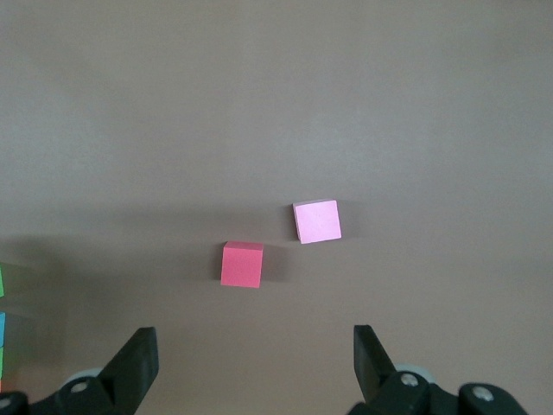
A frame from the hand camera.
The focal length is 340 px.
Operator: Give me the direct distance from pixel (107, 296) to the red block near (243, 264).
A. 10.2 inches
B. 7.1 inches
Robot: A. 10.2 inches
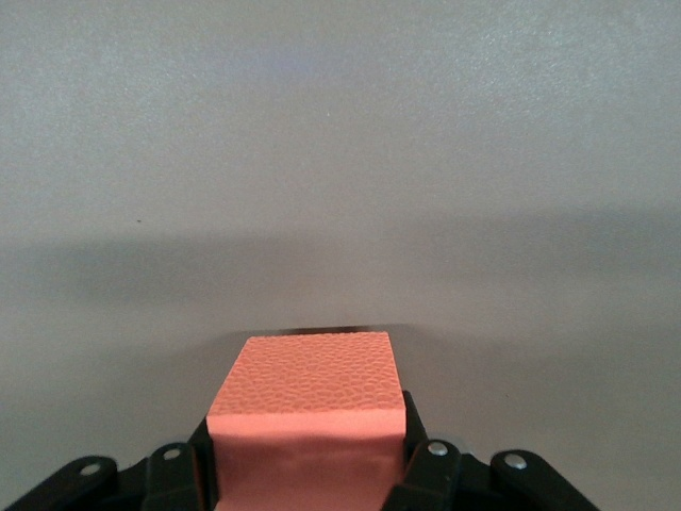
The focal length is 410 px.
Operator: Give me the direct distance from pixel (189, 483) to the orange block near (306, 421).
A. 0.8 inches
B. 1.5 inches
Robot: B. 1.5 inches
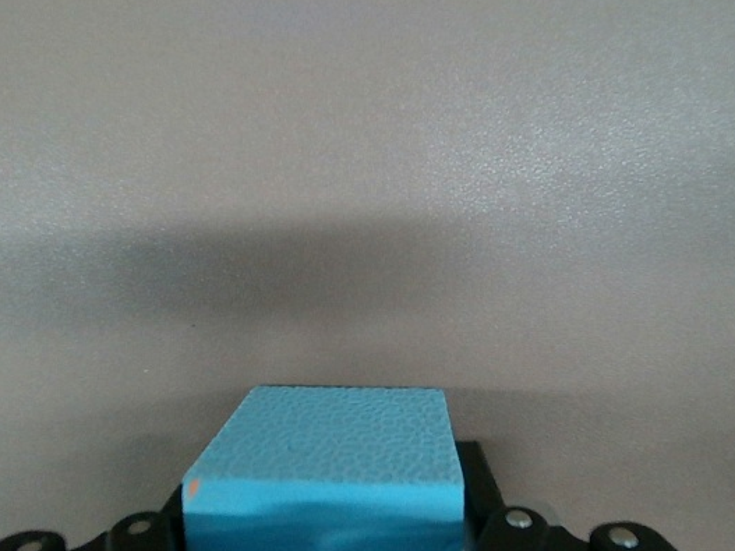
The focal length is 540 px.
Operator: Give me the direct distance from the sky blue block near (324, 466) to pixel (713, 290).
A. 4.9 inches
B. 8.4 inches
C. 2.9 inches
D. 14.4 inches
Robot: A. 4.9 inches
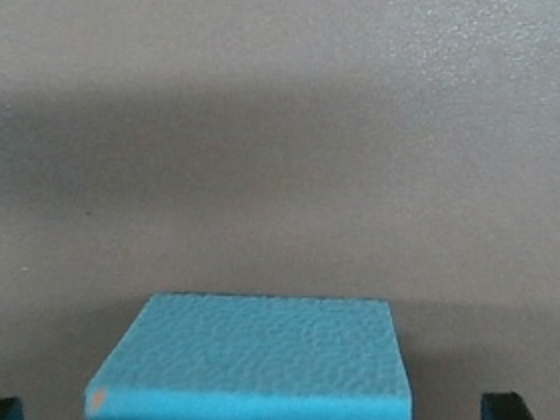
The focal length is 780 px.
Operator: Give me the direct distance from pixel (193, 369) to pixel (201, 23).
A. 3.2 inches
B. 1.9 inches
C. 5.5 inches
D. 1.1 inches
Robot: A. 3.2 inches
